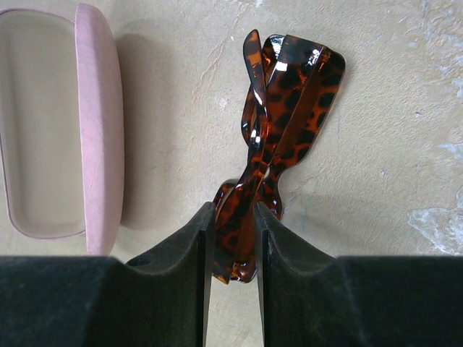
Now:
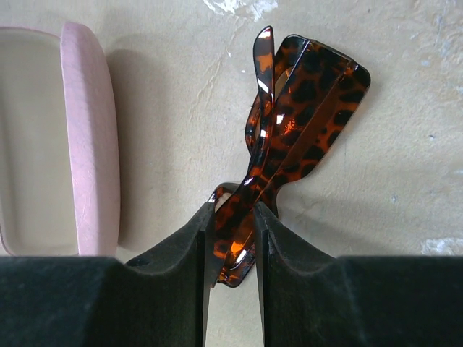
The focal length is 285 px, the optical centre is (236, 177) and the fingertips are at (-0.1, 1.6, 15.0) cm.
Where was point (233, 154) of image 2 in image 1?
[234, 133]
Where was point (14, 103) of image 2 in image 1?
[25, 83]
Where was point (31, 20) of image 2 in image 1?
[43, 3]
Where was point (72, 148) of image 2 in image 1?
[83, 121]
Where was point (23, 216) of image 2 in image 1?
[30, 193]
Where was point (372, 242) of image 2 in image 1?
[362, 214]
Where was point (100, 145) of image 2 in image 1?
[109, 121]
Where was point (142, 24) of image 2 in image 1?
[150, 9]
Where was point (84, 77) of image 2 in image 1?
[96, 54]
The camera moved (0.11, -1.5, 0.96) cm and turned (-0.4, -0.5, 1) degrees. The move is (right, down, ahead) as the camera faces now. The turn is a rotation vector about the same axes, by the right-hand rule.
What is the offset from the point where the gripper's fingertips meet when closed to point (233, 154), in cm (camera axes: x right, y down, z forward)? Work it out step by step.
In image 1: (234, 133)
Lens distortion: small
Corrected for the turn = (234, 133) rotated by (0.4, 0.5, -1) degrees = (236, 131)
Parallax in y = 131 - 154 = -23 px
Pixels from centre = 131 - 177 = -46 px
Depth = (focal length * move down - pixels from centre * move ahead) / parallax = (285 * (-1.5) - (-46) * 0.96) / (-23) = (-427.5 - (-44.16)) / (-23) = -383.34 / (-23) = 16.7 cm
Right of the camera = (x - centre x) * depth / focal length = (233 - 236) * 16.7 / 285 = -0.2 cm
Down from the camera = (y - centre y) * depth / focal length = (154 - 177) * 16.7 / 285 = -1.3 cm
From the fingertips = (right, down, depth) - fingertips = (-0.2, -1.3, 16.7) - (-0.1, 1.6, 15.0) = (-0.1, -2.9, 1.7) cm
Between the fingers? no
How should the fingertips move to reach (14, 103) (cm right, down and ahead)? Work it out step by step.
In image 1: (25, 83)
Lens distortion: small
Corrected for the turn = (25, 83) rotated by (0.4, 0.5, -1) degrees = (27, 85)
Parallax in y = 85 - 103 = -18 px
Pixels from centre = 85 - 177 = -92 px
Depth = (focal length * move down - pixels from centre * move ahead) / parallax = (285 * (-1.5) - (-92) * 0.96) / (-18) = (-427.5 - (-88.32)) / (-18) = -339.18 / (-18) = 18.8 cm
Right of the camera: about -14.9 cm
Down from the camera: about -5.0 cm
From the fingertips = (right, down, depth) - fingertips = (-14.9, -5.0, 18.8) - (-0.1, 1.6, 15.0) = (-14.8, -6.6, 3.8) cm
Between the fingers? no
